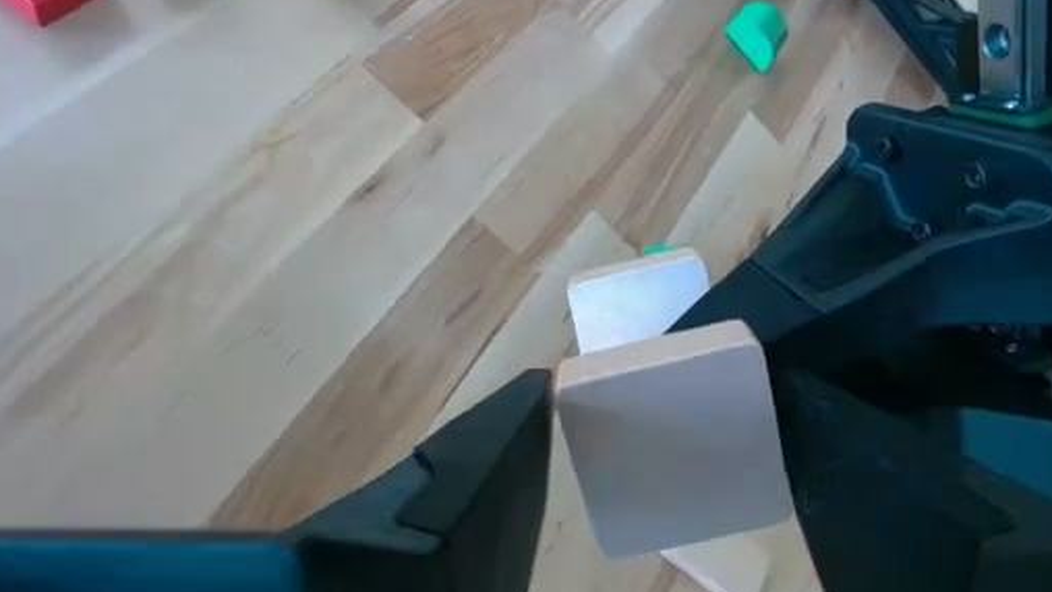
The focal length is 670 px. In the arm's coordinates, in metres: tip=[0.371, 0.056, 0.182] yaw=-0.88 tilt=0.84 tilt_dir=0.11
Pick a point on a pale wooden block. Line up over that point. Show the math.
Pale wooden block: pixel (671, 435)
Where the gripper would land: (677, 404)
Offset right in the picture ≈ -0.007 m
Offset up in the picture ≈ -0.006 m
Picture right, in the arm's axes = (cos(yaw), sin(yaw)) = (cos(-0.88), sin(-0.88)) = (0.637, -0.771)
Picture up, in the arm's axes = (-sin(yaw), cos(yaw)) = (0.771, 0.637)
Move = offset right · picture right + offset up · picture up = -0.007 · (0.637, -0.771) + (-0.006) · (0.771, 0.637) = (-0.009, 0.002) m
Goal = tip + move = (0.371, 0.056) + (-0.009, 0.002) = (0.362, 0.058) m
Distance to move = √((-0.009)² + 0.002²) = 0.009 m
Already lined up (within 0.02 m)? 0.009 < 0.02, so yes
